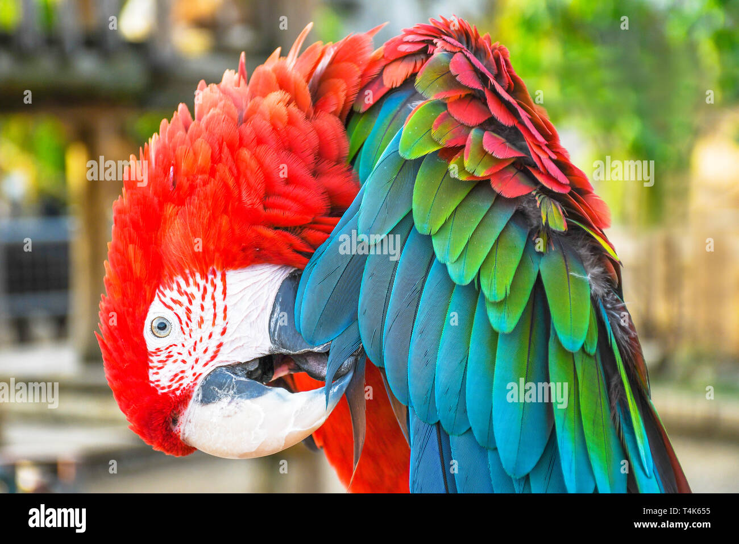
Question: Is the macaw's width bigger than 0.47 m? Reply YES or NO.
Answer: NO.

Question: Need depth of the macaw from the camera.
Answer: 0.455 m.

